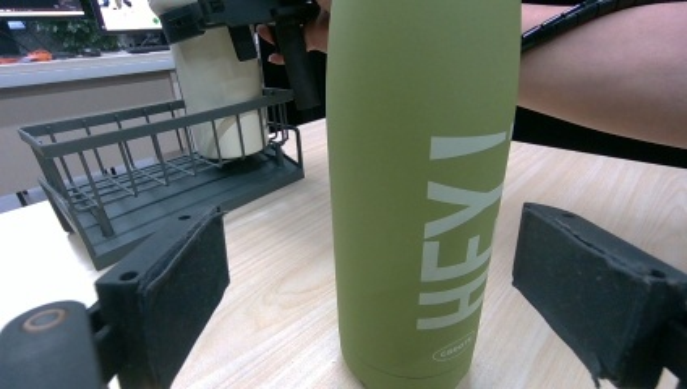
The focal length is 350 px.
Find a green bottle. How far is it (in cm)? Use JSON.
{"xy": [425, 54], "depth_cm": 9.7}
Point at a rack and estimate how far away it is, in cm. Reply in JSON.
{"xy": [125, 203], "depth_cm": 32.1}
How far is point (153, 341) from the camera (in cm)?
6.4
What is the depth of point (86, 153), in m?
1.404
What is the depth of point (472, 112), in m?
0.103
